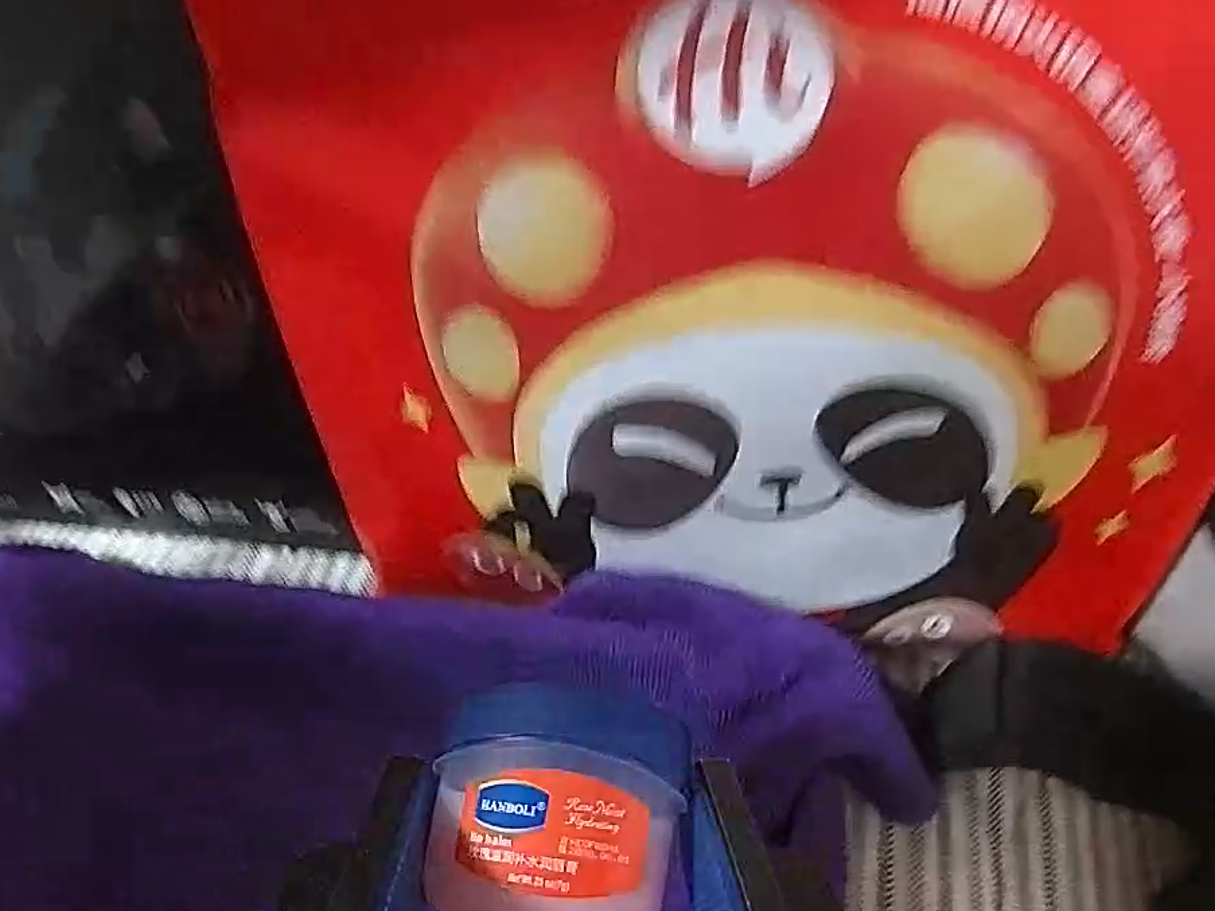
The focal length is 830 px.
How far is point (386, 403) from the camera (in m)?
0.19
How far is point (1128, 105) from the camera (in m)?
0.10
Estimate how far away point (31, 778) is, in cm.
21.0
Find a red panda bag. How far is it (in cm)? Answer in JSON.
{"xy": [755, 113], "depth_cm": 12.1}
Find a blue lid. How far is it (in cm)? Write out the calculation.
Position in the image: (606, 721)
Edges: (457, 707), (689, 748)
Span in pixels = sqrt((689 - 457)**2 + (748 - 707)**2) = 236 px
Actual span ~ 3.3 cm
Depth = focal length * actual span / span in pixels = 830 * 3.3 / 236 = 11.6 cm
